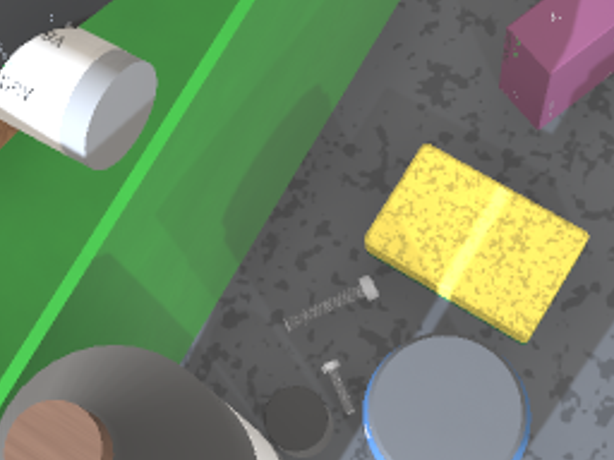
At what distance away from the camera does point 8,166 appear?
0.775 meters

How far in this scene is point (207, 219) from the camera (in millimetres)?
650

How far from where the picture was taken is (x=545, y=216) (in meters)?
0.717

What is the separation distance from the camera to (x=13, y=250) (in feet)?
2.503

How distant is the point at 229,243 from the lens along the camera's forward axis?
70.9 cm

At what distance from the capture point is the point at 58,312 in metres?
0.529

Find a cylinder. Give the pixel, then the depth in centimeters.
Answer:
(298, 422), 69.5 centimeters

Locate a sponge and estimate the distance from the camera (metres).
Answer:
(476,243), 0.717 metres

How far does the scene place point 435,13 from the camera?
77.8 cm
